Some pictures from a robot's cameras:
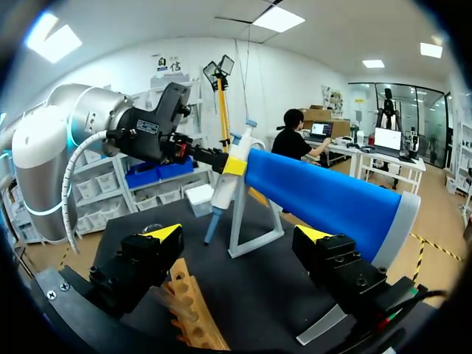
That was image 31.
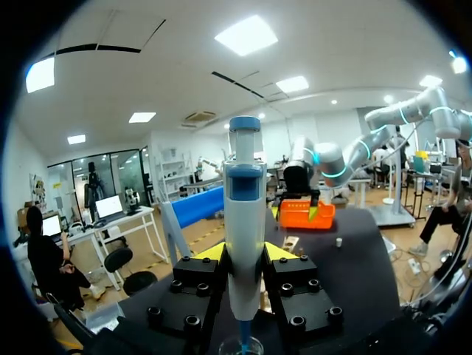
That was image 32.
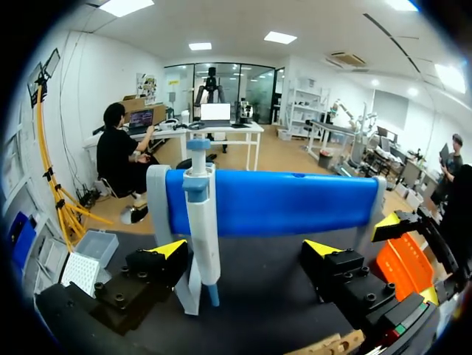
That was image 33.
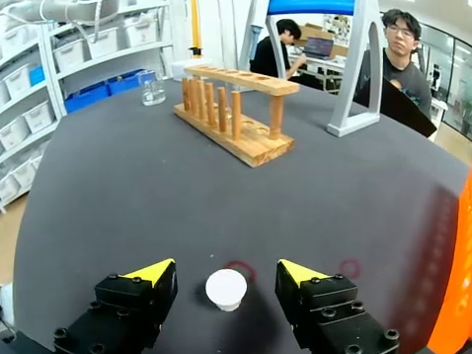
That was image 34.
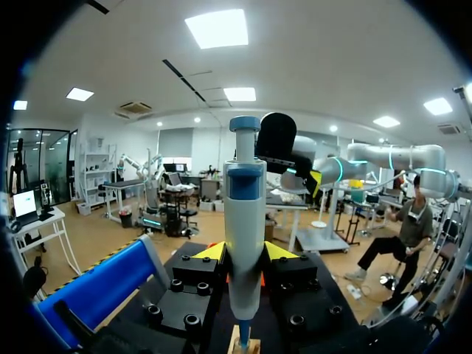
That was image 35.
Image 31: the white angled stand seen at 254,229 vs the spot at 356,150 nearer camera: the white angled stand seen at 254,229
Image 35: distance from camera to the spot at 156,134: 5.6 metres
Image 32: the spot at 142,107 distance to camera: 2.5 metres
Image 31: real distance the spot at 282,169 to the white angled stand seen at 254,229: 0.3 metres
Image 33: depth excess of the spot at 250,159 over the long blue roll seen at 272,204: 2.6 metres
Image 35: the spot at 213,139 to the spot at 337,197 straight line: 4.5 metres
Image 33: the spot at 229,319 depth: 0.2 metres
